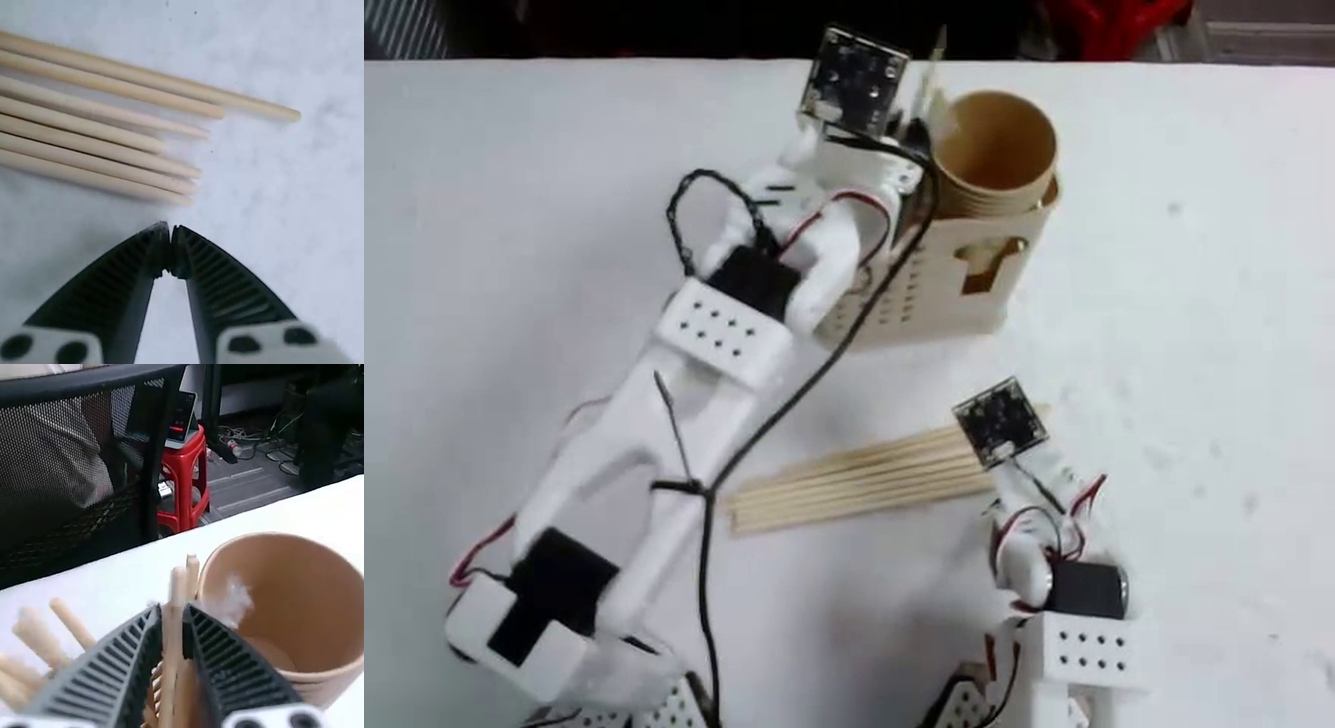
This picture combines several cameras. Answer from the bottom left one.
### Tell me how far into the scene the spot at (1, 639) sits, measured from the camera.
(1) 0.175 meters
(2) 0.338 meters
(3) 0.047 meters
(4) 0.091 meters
2

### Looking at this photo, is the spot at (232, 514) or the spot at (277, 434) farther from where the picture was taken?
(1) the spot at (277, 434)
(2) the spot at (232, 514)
1

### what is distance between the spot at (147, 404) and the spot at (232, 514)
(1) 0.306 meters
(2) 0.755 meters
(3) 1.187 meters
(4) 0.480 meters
3

